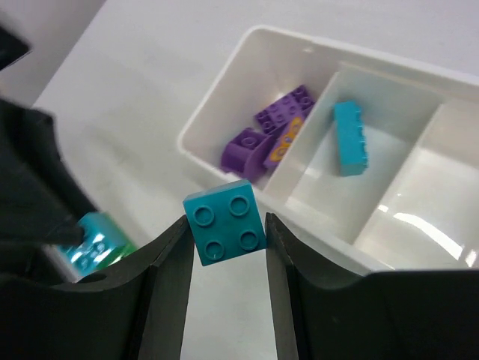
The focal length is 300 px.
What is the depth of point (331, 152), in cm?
30.2
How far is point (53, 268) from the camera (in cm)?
40.9
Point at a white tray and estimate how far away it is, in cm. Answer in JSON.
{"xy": [406, 214], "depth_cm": 26.2}
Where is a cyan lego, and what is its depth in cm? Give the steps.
Location: (221, 213)
Endpoints: (215, 188), (235, 256)
Apparent size = √((235 - 215)² + (256 - 188)²) = 71 px
Real size ≈ 3.2 cm
Depth = focal length · real size / apparent size = 300 · 3.2 / 71 = 13.5 cm
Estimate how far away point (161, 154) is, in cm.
39.5
